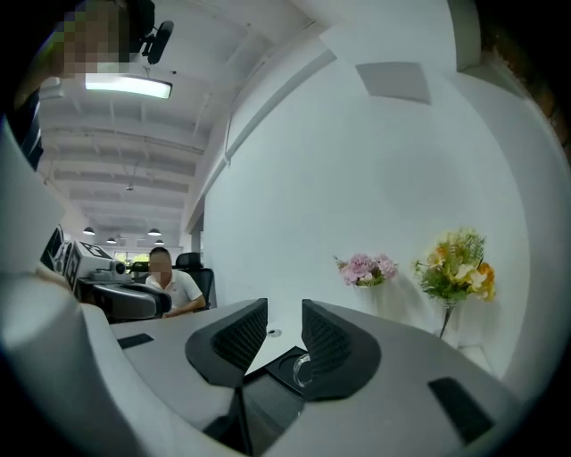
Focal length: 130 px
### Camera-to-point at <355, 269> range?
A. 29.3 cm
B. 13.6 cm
A.

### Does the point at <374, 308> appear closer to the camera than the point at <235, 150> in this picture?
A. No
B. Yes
B.

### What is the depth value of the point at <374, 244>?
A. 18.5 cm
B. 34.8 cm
B.

